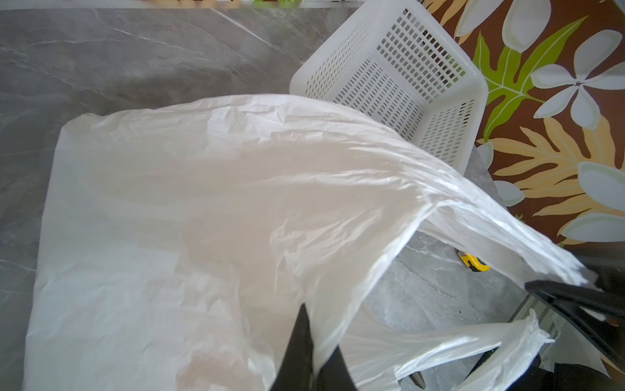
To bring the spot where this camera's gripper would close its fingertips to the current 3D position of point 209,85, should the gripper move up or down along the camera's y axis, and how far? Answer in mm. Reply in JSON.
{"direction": "up", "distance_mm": 204}

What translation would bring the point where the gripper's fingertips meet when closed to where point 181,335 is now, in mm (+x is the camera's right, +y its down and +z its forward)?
(-132, 84, 126)

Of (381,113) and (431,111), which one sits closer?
(381,113)

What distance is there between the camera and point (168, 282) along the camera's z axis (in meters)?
0.230

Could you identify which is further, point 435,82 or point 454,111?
point 435,82

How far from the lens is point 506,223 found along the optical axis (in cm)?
13.5

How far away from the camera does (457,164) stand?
333 millimetres

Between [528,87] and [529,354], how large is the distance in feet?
1.705

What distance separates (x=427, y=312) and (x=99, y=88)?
571 mm

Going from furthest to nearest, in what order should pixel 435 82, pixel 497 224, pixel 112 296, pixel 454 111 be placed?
pixel 435 82
pixel 454 111
pixel 112 296
pixel 497 224

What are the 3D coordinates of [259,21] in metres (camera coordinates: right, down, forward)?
(-0.094, -0.292, 0.396)

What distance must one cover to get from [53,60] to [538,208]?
0.915m

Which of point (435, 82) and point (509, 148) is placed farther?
point (509, 148)

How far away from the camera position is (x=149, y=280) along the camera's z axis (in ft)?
0.746

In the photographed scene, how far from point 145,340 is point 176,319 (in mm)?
30

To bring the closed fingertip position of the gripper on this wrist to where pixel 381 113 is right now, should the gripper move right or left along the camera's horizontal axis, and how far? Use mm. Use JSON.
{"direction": "right", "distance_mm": 140}

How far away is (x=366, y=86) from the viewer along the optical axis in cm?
44.0

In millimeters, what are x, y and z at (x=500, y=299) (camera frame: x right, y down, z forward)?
(382, 200, 440)

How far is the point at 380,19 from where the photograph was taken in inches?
16.48

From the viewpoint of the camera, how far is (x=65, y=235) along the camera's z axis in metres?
0.223

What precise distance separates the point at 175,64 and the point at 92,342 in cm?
33.0

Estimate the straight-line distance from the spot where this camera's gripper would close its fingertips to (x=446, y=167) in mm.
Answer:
114

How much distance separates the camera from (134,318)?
21.7cm

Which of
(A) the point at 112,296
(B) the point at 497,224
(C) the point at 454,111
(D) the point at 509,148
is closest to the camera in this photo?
(B) the point at 497,224

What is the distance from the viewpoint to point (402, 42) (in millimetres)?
437

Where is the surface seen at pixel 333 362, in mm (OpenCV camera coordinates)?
(7, 46, 64)

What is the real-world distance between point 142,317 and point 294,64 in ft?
1.336
